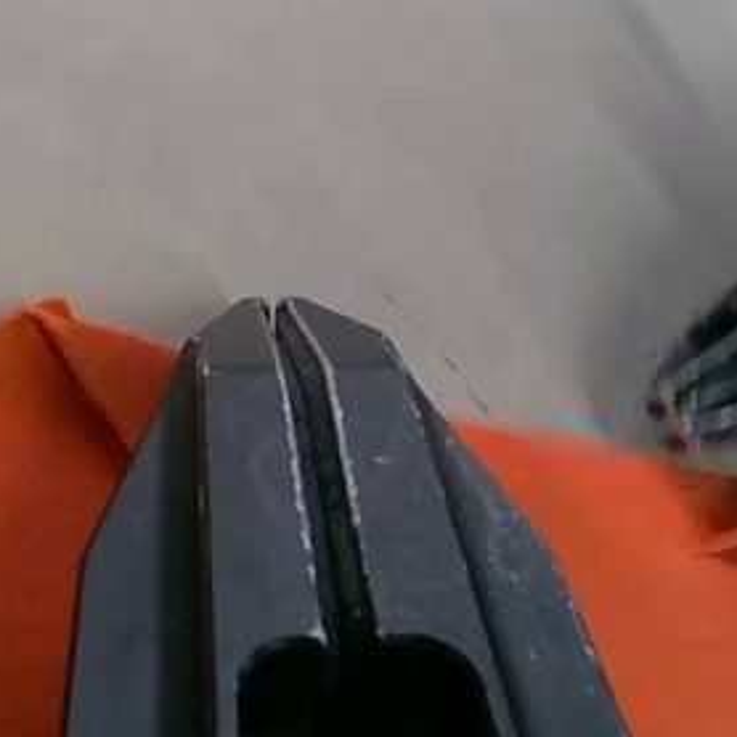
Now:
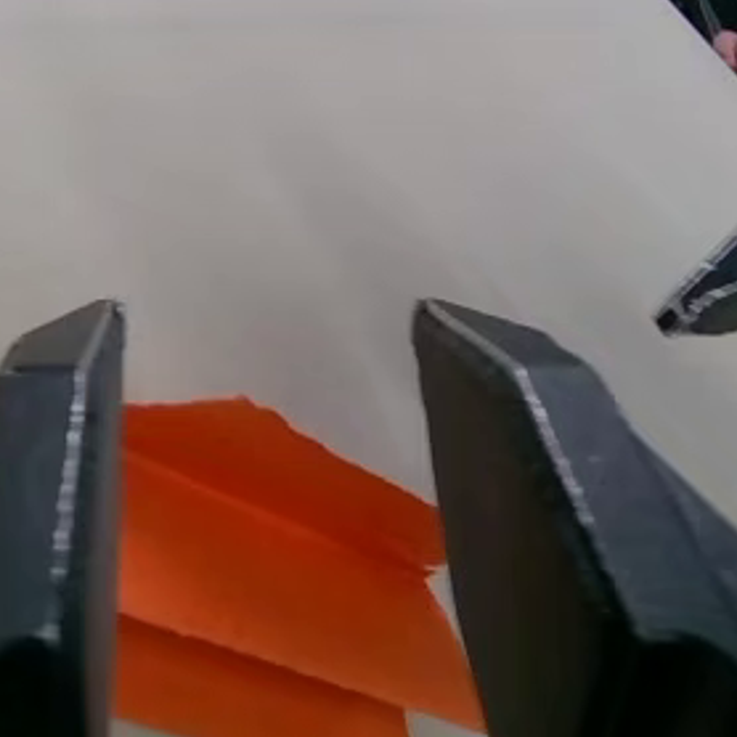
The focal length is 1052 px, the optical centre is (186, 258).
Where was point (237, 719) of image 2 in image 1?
hidden
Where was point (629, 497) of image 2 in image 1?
on the gripper
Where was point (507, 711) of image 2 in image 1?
on the gripper
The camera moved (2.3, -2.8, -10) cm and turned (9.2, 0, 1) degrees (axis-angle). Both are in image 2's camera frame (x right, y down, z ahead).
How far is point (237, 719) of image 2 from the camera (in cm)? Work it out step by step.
In image 1: hidden, so can't triangulate
Depth by eye ≈ 19.5 cm
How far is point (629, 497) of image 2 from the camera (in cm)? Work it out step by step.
In image 1: it moves with the camera, so can't triangulate
Depth by eye ≈ 6.7 cm
